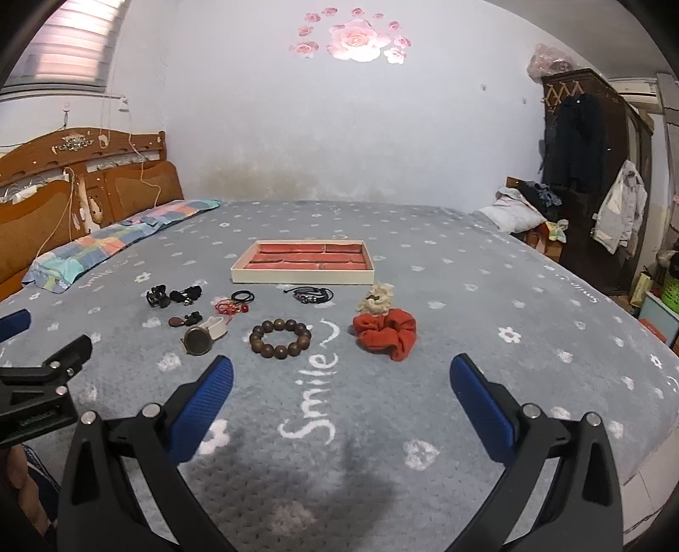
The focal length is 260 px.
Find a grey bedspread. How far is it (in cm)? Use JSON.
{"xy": [335, 447], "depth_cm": 22.3}
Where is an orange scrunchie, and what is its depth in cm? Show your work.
Pixel: (394, 328)
Opposite edges: (355, 317), (414, 342)
Size in pixels = √((414 - 355)² + (342 - 317)²) = 64 px
True size ≈ 9.5 cm
Depth = focal length · true size / size in pixels = 260 · 9.5 / 64 = 38.6 cm
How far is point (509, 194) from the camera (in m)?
1.594
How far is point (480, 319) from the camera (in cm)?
44.3
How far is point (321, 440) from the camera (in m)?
0.229
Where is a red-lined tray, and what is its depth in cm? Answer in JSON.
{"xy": [270, 261], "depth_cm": 70.3}
